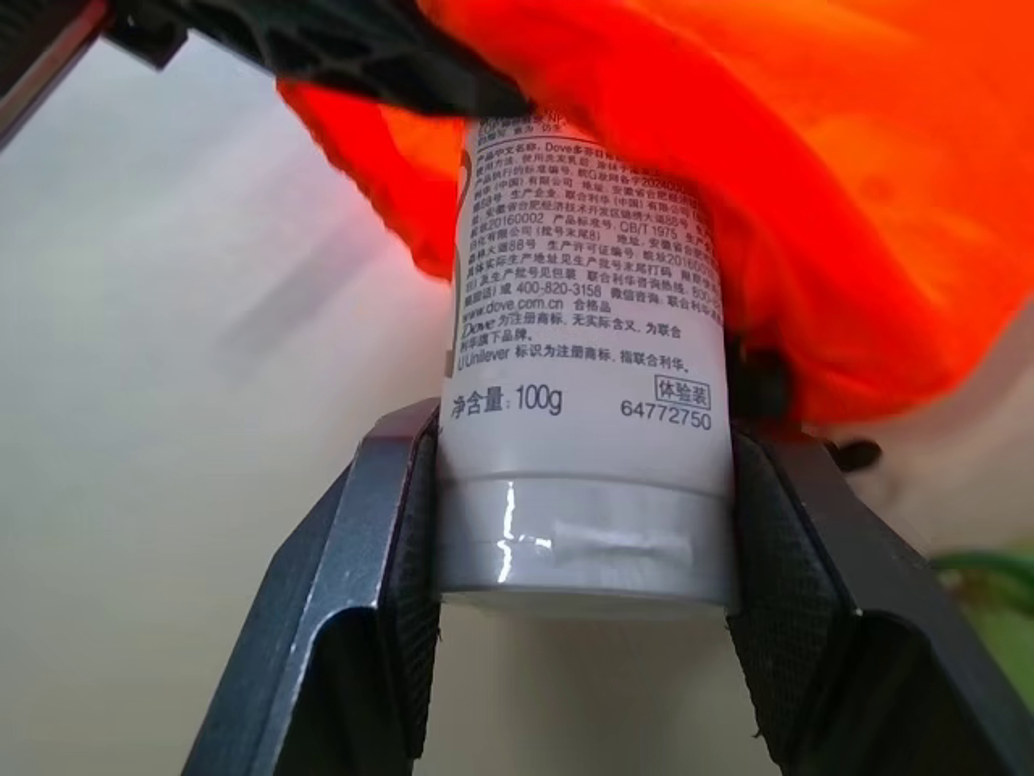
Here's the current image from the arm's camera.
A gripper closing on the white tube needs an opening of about 3.7 centimetres.
